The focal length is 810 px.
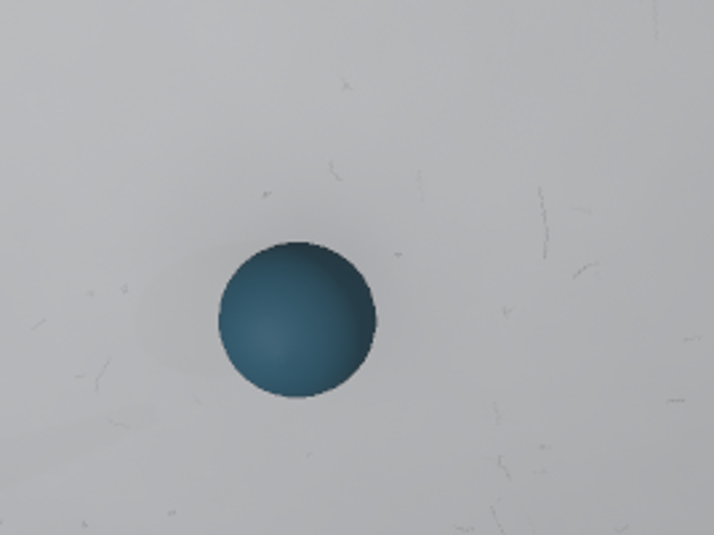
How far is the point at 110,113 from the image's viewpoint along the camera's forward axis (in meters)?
0.23

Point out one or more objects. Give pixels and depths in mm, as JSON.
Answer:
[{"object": "ball", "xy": [297, 320], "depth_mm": 205}]

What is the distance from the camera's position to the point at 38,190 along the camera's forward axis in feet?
0.81

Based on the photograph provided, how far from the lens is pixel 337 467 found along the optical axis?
0.27m

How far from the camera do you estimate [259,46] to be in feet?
0.72

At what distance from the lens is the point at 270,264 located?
0.699 feet
